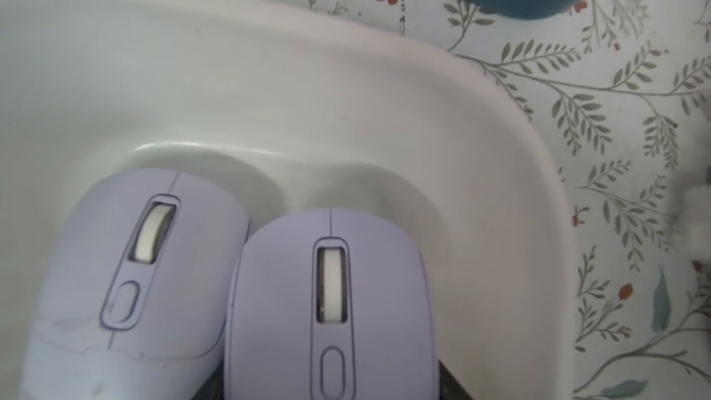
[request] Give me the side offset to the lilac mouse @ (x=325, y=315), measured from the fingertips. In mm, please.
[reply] left 2 mm
